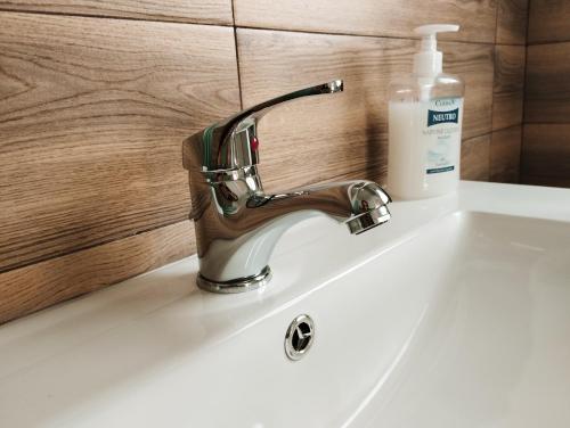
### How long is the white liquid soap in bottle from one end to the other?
167 mm end to end.

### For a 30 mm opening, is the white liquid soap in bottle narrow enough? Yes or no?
No

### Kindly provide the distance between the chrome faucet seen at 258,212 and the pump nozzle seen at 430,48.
About 292 mm.

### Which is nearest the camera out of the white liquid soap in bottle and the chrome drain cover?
That would be the chrome drain cover.

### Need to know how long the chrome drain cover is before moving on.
My estimate is 34 mm.

